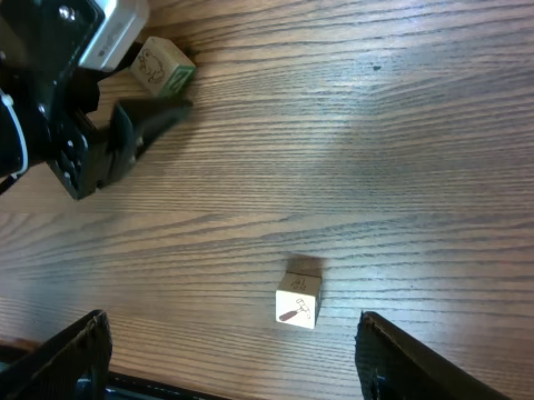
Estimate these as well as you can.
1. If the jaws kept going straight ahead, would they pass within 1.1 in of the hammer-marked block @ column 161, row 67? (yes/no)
No
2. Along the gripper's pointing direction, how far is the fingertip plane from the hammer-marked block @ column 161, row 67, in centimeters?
19.9 cm
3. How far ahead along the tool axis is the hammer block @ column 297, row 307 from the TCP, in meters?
0.144 m
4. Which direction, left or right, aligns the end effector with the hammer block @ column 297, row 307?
Right
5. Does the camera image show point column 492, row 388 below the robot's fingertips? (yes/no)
Yes
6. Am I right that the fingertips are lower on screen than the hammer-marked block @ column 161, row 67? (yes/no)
Yes
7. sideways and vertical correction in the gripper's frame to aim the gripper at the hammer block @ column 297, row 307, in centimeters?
4.9 cm to the right; 11.8 cm down
